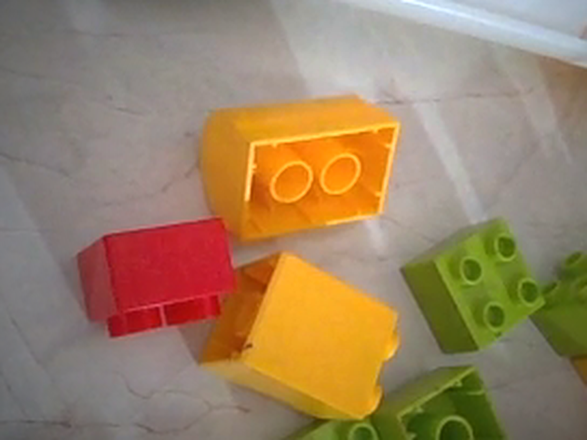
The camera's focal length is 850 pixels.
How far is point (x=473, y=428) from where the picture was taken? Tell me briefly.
It's 10.1 inches away.
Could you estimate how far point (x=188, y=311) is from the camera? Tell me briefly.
It's roughly 8.4 inches from the lens.
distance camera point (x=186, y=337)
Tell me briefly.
That's 9.4 inches.
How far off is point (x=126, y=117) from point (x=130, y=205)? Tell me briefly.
I'd say 1.0 inches.
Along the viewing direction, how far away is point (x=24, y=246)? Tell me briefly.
Maybe 8.8 inches.
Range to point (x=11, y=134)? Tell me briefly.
Roughly 8.9 inches from the viewpoint.
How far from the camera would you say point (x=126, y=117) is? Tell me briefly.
Estimated at 9.5 inches.
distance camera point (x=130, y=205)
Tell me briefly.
Depth: 9.4 inches.
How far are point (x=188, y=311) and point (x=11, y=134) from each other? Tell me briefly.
Approximately 2.7 inches.
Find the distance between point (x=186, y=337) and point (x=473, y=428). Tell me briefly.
Somewhere around 3.6 inches.
